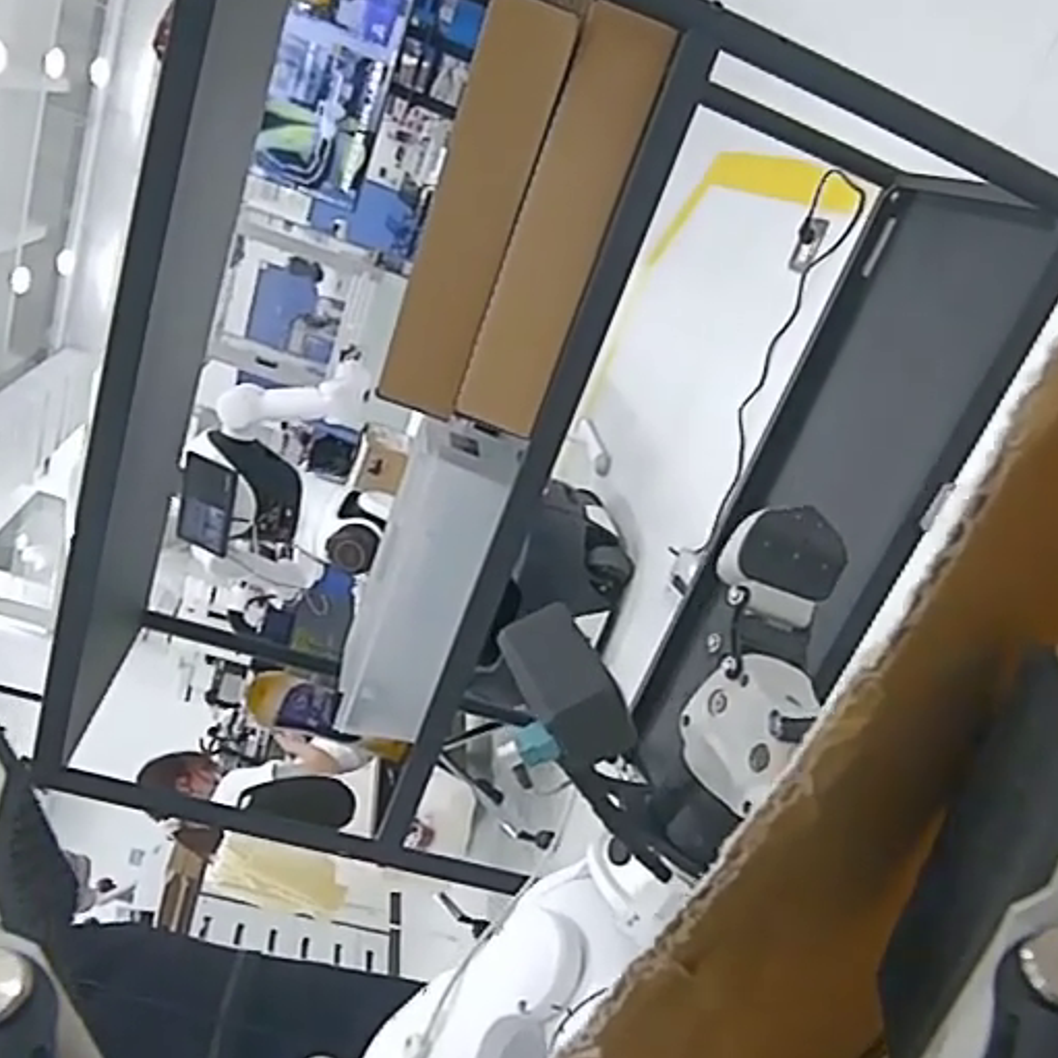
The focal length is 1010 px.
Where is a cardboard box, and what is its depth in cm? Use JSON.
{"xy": [520, 65], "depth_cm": 69.7}
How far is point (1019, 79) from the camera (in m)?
1.567
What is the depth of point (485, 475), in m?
0.805
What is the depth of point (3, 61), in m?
4.960
